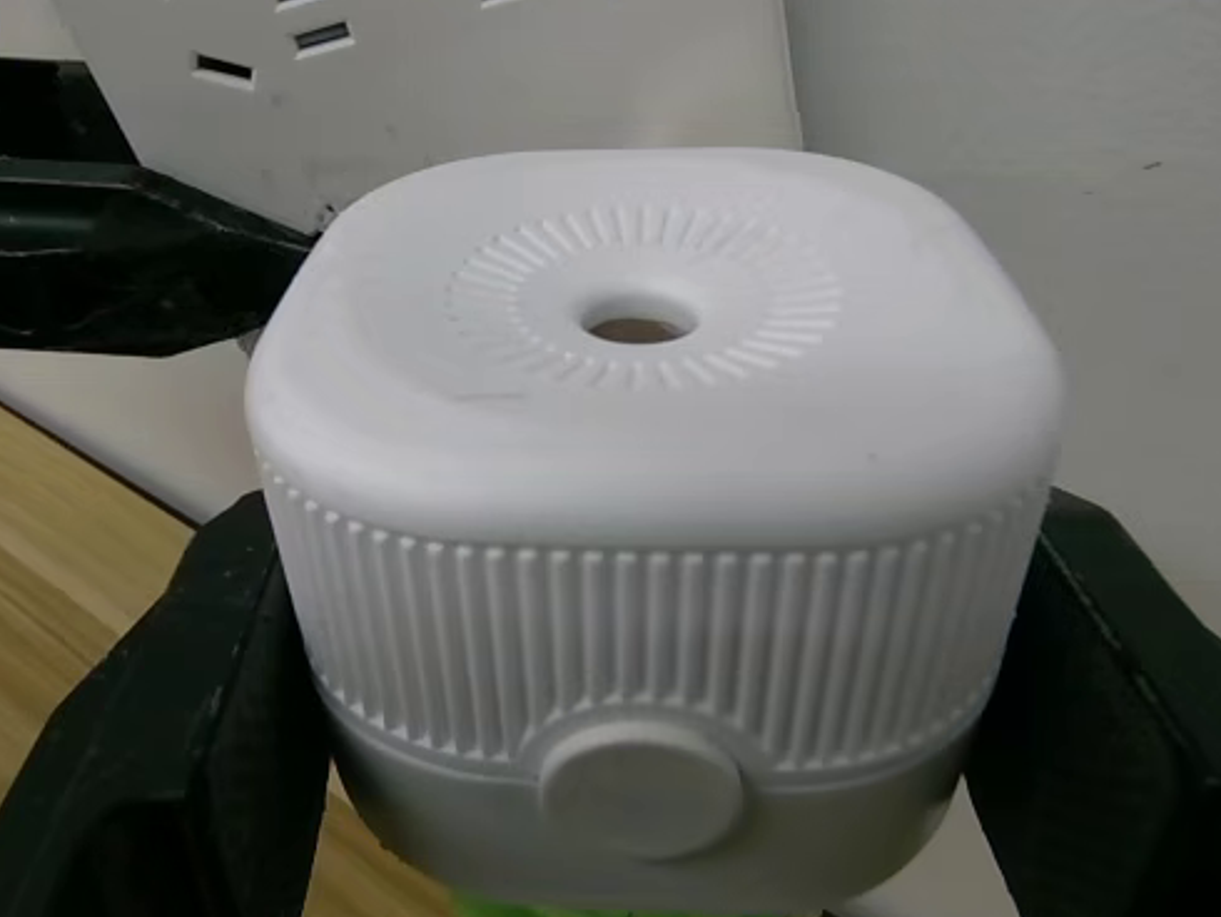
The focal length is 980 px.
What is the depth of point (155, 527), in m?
0.430
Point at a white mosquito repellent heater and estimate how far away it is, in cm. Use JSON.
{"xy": [659, 517], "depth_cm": 5.7}
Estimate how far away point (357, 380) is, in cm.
6.5
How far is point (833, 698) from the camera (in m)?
0.062
